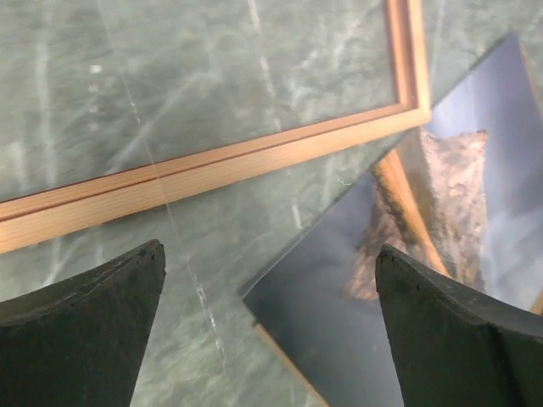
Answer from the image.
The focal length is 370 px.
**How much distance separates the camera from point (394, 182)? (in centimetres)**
30.8cm

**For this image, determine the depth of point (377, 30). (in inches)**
11.2in

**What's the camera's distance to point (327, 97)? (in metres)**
0.269m

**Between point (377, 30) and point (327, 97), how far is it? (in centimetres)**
7.5cm

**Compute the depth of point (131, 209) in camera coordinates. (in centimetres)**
20.3cm

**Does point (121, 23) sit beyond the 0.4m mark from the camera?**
Nope

